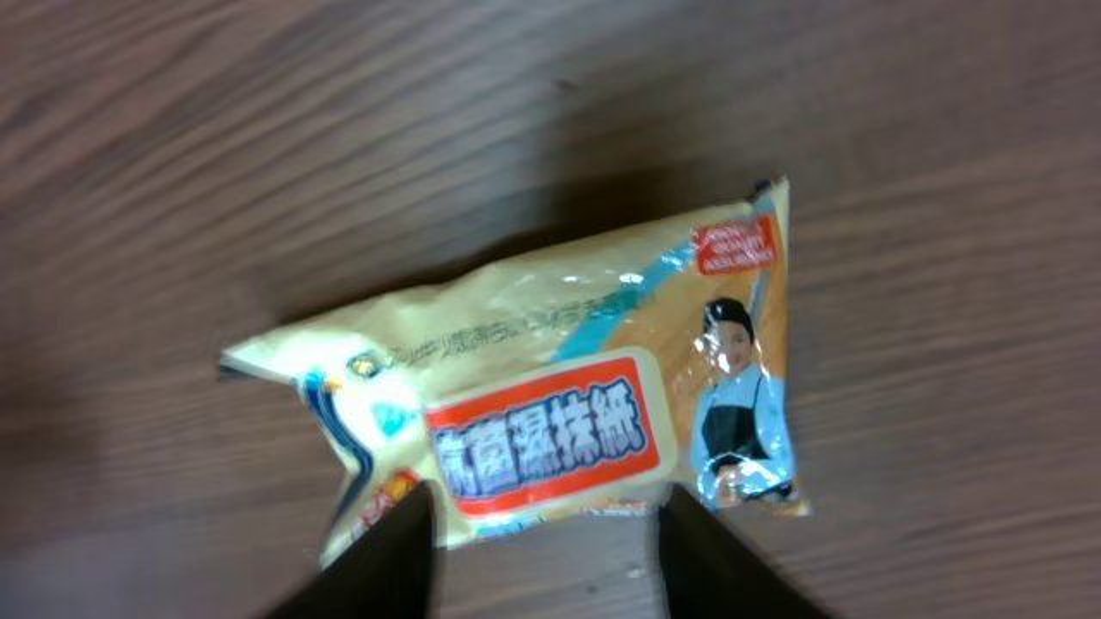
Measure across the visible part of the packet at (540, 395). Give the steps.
Physical size: about 8.4 cm
Edges: (501, 262), (575, 513)
Size in the image = sqrt((575 - 501)^2 + (513 - 262)^2) = 262 px
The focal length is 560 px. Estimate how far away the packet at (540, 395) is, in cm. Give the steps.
Distance = focal length * physical size / size in the image = 560 * 8.4 / 262 = 18.0 cm
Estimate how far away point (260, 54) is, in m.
0.197
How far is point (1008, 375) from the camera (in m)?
0.223
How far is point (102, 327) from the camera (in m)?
0.247
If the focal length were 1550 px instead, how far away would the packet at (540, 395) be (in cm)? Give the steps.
Distance = focal length * physical size / size in the image = 1550 * 8.4 / 262 = 49.7 cm
